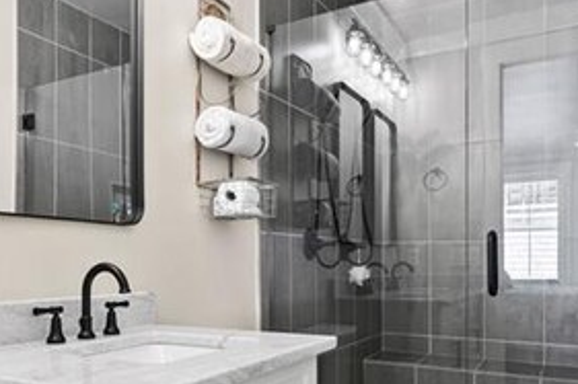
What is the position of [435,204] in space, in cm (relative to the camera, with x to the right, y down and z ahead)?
(63, 7, 302)

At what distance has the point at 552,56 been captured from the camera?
3.08m

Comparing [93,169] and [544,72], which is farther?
[544,72]

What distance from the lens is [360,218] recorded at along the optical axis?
3068 mm

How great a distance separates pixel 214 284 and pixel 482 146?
147 centimetres

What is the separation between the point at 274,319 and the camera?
8.27ft

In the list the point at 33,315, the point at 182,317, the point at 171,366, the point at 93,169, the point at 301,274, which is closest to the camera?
the point at 171,366

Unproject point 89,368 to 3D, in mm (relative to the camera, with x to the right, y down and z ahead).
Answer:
(-368, 327, 1081)

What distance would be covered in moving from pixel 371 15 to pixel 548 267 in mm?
1396

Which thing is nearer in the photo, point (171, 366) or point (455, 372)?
point (171, 366)

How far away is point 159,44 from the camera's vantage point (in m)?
2.01

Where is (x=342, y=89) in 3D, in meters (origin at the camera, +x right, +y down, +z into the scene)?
(0.22, -0.46, 3.08)

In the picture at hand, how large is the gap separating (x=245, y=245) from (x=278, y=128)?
549 millimetres

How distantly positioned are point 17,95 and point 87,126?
265 mm

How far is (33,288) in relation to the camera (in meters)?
1.42

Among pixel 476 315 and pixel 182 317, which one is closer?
pixel 182 317

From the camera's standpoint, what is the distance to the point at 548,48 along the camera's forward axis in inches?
121

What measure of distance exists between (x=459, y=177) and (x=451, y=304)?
1.87 ft

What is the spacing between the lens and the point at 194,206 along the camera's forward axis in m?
2.13

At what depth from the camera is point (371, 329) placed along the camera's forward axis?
3.06m

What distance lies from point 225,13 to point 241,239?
0.84 metres

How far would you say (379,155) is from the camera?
3.12m

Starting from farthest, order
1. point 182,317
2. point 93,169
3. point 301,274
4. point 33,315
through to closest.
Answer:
point 301,274 > point 182,317 > point 93,169 > point 33,315
